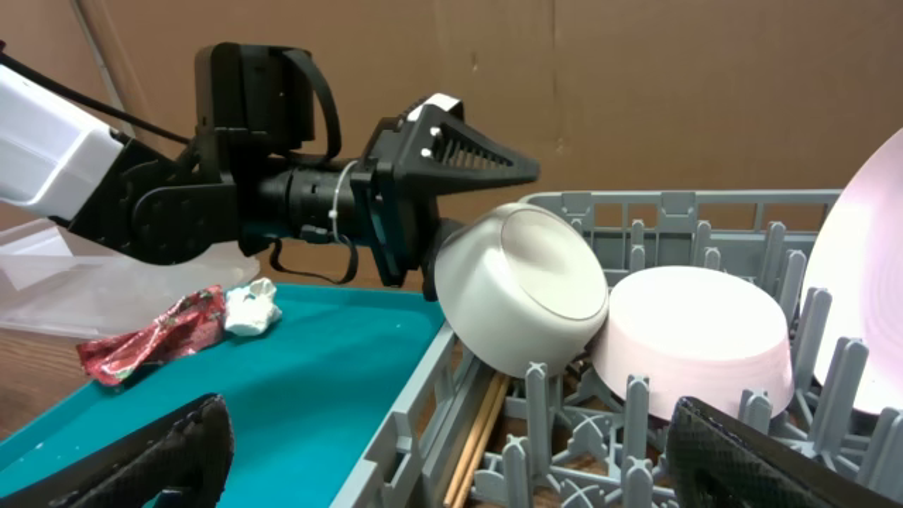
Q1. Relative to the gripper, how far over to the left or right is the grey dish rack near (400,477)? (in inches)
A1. left: 0.9

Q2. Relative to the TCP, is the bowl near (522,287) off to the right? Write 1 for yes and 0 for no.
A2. 1

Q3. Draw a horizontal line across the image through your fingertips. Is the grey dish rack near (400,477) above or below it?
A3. below

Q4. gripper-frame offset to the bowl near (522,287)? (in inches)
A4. right: 1.7, down: 2.3, forward: 6.4

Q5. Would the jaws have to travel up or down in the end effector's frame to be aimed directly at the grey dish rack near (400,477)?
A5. down

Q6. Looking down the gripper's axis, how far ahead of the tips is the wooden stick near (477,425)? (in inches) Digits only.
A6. 5.8

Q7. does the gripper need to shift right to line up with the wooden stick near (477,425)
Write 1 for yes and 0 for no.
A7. 1

